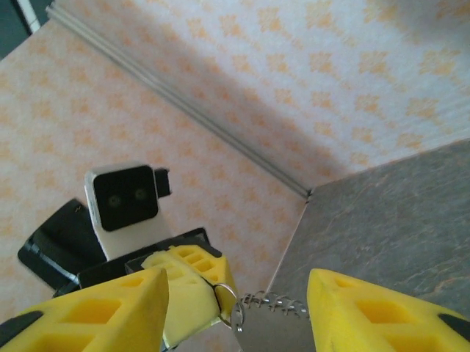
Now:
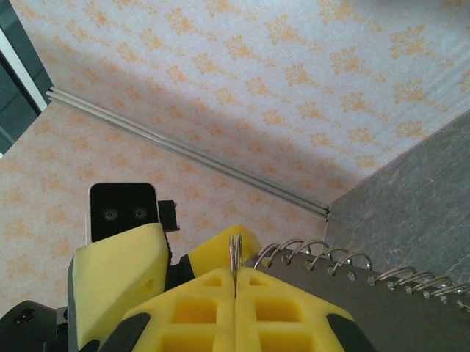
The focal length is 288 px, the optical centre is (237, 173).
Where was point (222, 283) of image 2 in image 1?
on the gripper
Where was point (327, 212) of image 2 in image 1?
[308, 194]
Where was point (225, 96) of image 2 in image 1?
[242, 64]
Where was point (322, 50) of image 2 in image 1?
[354, 47]
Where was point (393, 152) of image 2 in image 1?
[387, 157]
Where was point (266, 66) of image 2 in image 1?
[293, 46]
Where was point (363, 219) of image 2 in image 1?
[343, 211]
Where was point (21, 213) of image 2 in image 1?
[7, 135]
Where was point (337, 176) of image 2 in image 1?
[328, 165]
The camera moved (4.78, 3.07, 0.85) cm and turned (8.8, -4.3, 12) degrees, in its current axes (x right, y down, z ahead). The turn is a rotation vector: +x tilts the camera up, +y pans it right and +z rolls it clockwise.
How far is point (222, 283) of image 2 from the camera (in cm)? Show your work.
Same point in image 1: it moves with the camera, so can't triangulate
Depth by eye ≈ 8.0 cm
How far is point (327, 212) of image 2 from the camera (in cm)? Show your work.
Same point in image 1: (308, 194)
Lens distortion: small
Without the rotation = (308, 194) rotated by (-8.8, 4.3, -12) degrees = (341, 222)
Shift in x = 341 - 327 = 14 px
Pixels from centre = 341 - 237 = 104 px
Depth = (focal length · move right - pixels from centre · move ahead) / shift = (288 · 4.78 - 104 · 0.85) / 14 = (1376.64 - 88.4) / 14 = 1288.24 / 14 = 92.0 cm
